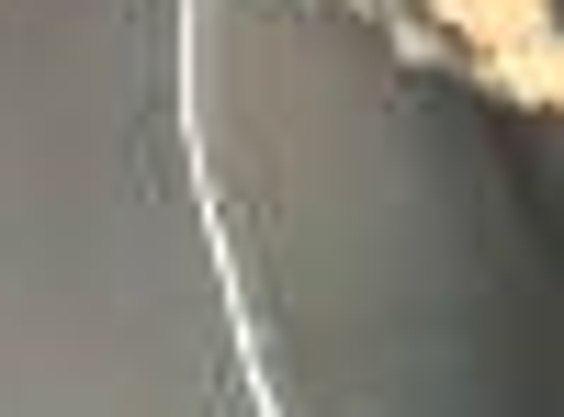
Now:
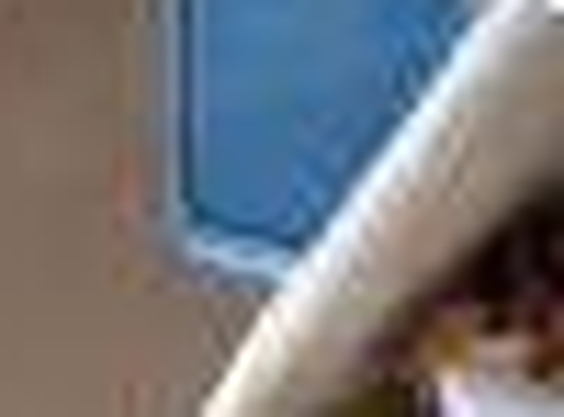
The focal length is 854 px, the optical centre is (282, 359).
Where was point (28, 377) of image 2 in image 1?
[68, 289]
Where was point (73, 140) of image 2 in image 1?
[152, 64]
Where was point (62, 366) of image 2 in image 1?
[104, 283]
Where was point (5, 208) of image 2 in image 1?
[72, 121]
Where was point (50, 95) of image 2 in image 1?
[135, 17]
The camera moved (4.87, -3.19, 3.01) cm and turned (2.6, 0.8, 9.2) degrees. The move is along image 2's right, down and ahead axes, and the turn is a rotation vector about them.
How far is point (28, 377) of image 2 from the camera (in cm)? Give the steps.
Match in image 1: (68, 289)
Lens distortion: too large to triangulate
Estimated depth: about 197.5 cm
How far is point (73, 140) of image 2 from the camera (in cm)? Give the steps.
Match in image 1: (152, 64)
Lens distortion: too large to triangulate
Estimated depth: about 172.6 cm
